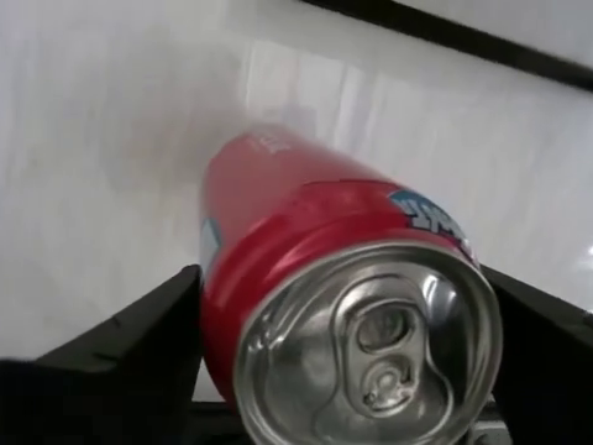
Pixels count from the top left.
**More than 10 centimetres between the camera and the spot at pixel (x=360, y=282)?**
nope

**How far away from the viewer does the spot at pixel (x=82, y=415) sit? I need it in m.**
0.05

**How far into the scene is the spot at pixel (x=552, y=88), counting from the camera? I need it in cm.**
19

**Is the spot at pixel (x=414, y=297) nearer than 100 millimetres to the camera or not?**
yep

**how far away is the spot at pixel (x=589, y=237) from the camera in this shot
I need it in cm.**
23

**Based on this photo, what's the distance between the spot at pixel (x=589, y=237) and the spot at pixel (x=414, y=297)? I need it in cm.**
22

